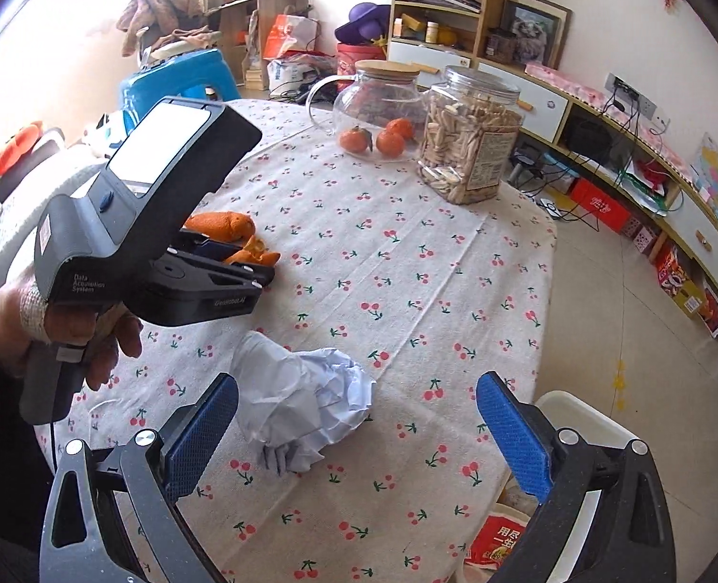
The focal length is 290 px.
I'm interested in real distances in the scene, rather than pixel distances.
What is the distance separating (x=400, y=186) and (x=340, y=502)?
1.052 feet

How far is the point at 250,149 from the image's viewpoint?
0.12 meters

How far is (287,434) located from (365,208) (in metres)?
0.23

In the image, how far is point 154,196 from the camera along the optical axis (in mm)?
90

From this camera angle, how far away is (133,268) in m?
0.09

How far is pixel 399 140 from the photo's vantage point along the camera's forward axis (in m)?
0.35

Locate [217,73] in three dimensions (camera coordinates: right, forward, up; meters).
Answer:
(-0.379, 0.560, 0.589)

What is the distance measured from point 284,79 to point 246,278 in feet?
5.76

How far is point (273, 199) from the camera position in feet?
1.01

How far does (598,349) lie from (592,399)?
14.8 cm

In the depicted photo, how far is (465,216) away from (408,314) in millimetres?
151

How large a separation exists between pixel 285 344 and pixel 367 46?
143.7cm

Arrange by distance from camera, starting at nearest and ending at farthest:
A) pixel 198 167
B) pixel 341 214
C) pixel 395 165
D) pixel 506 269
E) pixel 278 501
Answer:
pixel 198 167 < pixel 278 501 < pixel 506 269 < pixel 341 214 < pixel 395 165

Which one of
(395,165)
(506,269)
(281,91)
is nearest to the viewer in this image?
(506,269)

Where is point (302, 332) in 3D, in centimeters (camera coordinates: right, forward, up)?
(-4.2, 21.6, -3.0)

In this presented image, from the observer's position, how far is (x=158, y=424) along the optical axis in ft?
0.53

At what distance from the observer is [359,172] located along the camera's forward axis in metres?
0.34

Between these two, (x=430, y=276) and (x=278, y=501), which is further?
(x=430, y=276)

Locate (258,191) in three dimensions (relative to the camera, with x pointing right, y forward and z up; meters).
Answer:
(-0.118, 0.318, 0.118)

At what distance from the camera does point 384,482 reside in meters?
0.16

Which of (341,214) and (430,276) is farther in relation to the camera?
(341,214)

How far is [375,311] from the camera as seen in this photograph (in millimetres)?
230

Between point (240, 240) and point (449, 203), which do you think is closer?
point (240, 240)
